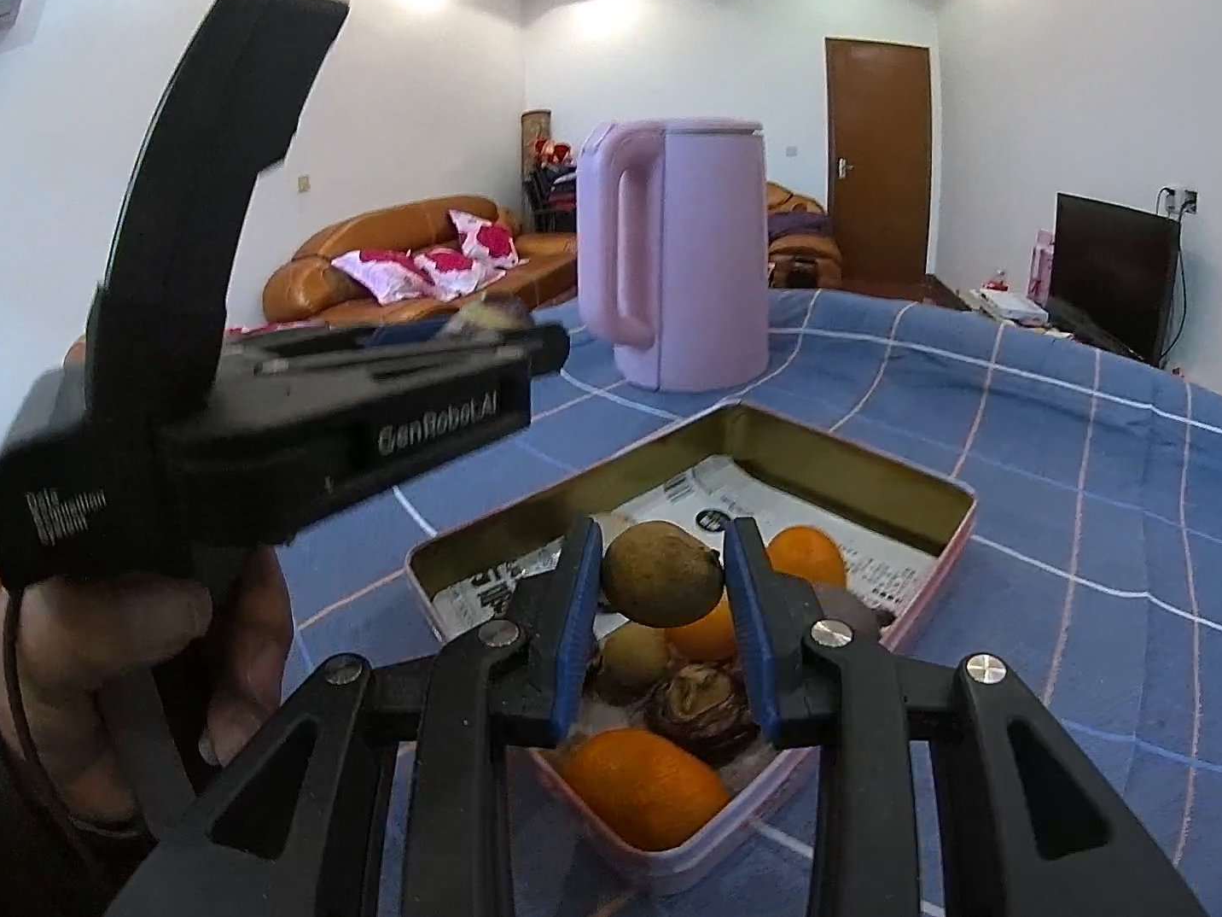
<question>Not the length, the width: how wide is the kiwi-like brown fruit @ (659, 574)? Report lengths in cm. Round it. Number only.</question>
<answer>3</answer>
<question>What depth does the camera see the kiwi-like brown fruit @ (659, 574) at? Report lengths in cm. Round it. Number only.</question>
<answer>11</answer>
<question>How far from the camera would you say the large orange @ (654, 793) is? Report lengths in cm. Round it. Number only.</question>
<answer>10</answer>
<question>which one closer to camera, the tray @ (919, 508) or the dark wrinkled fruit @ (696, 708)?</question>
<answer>dark wrinkled fruit</answer>
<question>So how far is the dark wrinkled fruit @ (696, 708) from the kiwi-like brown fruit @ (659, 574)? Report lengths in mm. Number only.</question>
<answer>72</answer>
